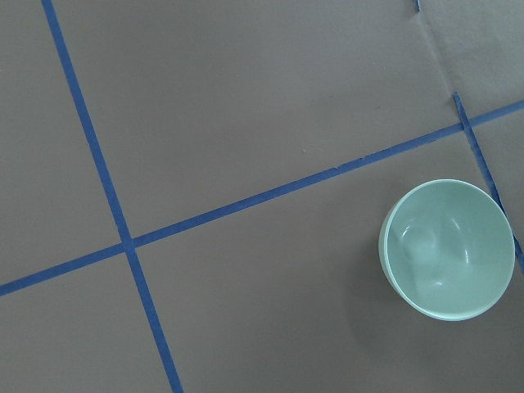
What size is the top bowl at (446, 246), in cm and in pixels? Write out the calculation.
Physical span ≈ 13.4 cm
Edge pixels: (400, 201), (498, 299)
Apparent span = √((498 − 400)² + (299 − 201)²) = 139 px
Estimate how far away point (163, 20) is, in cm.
41.9
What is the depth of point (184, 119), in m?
0.41
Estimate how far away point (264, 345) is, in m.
0.39
